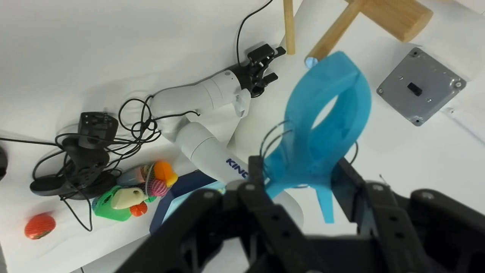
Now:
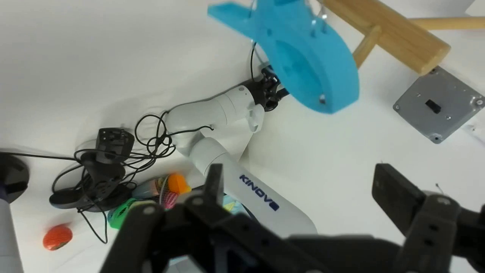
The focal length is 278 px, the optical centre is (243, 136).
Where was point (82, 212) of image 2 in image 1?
[65, 200]
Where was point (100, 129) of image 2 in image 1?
[82, 113]
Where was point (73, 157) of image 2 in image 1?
[54, 142]
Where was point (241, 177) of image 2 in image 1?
[227, 161]
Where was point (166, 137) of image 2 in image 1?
[152, 122]
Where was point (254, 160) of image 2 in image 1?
[241, 145]
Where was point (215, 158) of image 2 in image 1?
[200, 143]
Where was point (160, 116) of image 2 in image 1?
[144, 101]
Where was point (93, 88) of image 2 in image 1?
[73, 69]
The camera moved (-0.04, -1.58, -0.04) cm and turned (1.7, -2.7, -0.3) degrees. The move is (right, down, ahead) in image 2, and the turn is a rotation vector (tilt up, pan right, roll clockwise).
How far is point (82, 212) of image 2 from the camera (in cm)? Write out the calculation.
Match in image 1: (65, 200)
Lens distortion: small
Without the rotation = (65, 200) rotated by (-1.7, 2.7, 0.3) degrees = (81, 206)
Shift in y = 206 - 212 = -6 px, too small to triangulate
Depth ≈ 70.7 cm
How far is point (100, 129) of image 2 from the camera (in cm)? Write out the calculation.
Match in image 1: (82, 113)
Lens distortion: small
Without the rotation = (82, 113) rotated by (-1.7, 2.7, 0.3) degrees = (99, 121)
Shift in y = 121 - 129 = -8 px, too small to triangulate
Depth ≈ 54.0 cm
